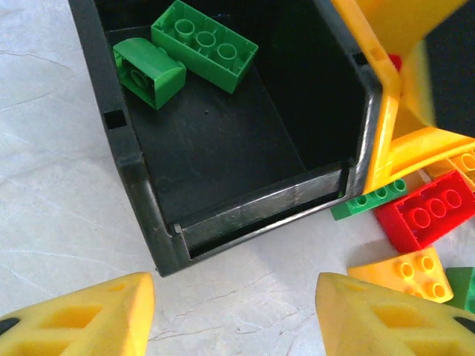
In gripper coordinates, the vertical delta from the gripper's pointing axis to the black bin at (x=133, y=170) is 1.2 inches up.
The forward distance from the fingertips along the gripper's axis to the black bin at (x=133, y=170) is 0.9 inches.
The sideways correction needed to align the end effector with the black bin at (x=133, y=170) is 1.4 inches left.
